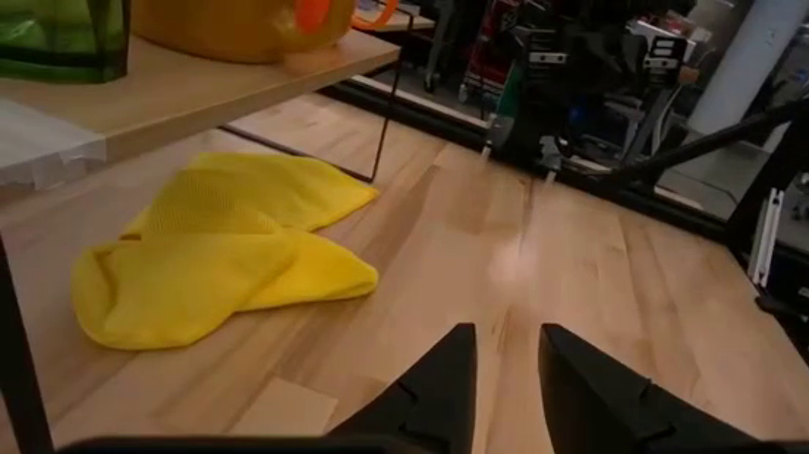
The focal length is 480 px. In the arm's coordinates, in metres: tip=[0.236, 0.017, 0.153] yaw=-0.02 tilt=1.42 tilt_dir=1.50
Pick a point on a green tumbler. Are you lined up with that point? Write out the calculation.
Green tumbler: pixel (63, 35)
Going straight down, the gripper lands: below the picture
Error right in the picture ≈ -0.179 m
Error up in the picture ≈ 0.117 m
Picture right, in the arm's axes = (cos(yaw), sin(yaw)) = (cos(-0.02), sin(-0.02)) = (1.000, -0.020)
Picture up, in the arm's axes = (-sin(yaw), cos(yaw)) = (0.020, 1.000)
Move = error right × picture right + error up × picture up = -0.179 × (1.000, -0.020) + 0.117 × (0.020, 1.000) = (-0.177, 0.121) m
Goal = tip + move = (0.236, 0.017) + (-0.177, 0.121) = (0.059, 0.138) m
Length of the move = √((-0.177)² + 0.121²) = 0.214 m
Lined up (within 0.02 m)? 0.214 ≥ 0.02, so no
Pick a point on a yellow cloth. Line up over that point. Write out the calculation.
Yellow cloth: pixel (216, 255)
Going straight down, the gripper lands: below the picture
Error right in the picture ≈ -0.143 m
Error up in the picture ≈ 0.177 m
Picture right, in the arm's axes = (cos(yaw), sin(yaw)) = (cos(-0.02), sin(-0.02)) = (1.000, -0.020)
Picture up, in the arm's axes = (-sin(yaw), cos(yaw)) = (0.020, 1.000)
Move = error right × picture right + error up × picture up = -0.143 × (1.000, -0.020) + 0.177 × (0.020, 1.000) = (-0.139, 0.180) m
Goal = tip + move = (0.236, 0.017) + (-0.139, 0.180) = (0.097, 0.197) m
Length of the move = √((-0.139)² + 0.180²) = 0.227 m
Lined up already (within 0.02 m)? 0.227 ≥ 0.02, so no
